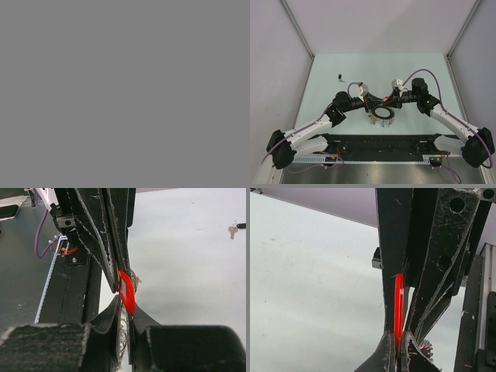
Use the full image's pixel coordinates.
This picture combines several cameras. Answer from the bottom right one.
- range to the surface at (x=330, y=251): 0.644m
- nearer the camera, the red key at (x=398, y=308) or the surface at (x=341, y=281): the red key at (x=398, y=308)
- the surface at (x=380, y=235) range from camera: 0.160m
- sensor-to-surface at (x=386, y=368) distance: 0.089m
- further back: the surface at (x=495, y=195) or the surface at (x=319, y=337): the surface at (x=319, y=337)
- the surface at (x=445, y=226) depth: 0.145m
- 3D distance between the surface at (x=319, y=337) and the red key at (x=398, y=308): 0.340m
